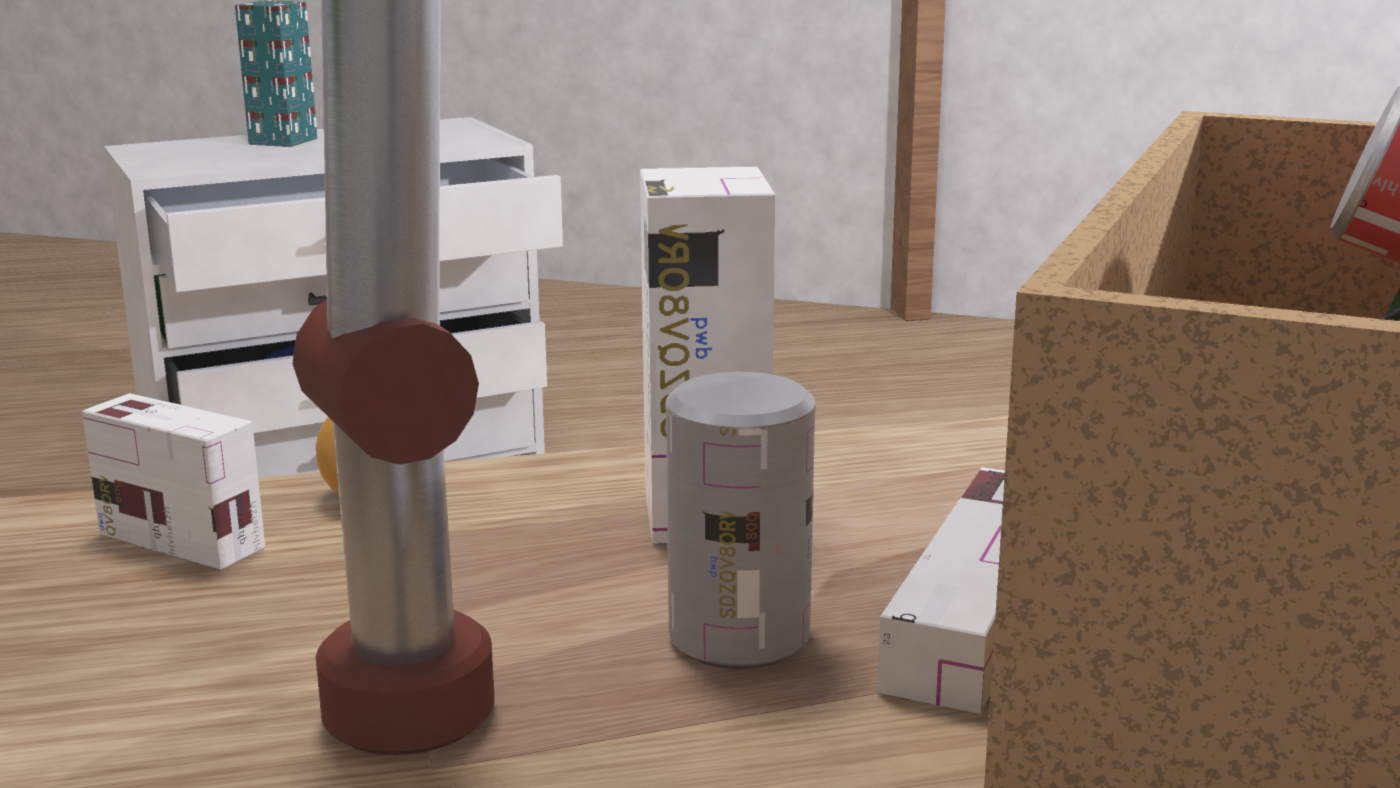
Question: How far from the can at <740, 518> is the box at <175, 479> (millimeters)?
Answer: 312 mm.

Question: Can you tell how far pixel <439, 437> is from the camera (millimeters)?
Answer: 606 mm.

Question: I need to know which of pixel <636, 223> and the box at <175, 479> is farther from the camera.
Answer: Pixel <636, 223>.

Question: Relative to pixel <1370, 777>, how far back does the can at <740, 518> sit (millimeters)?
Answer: 192 mm.

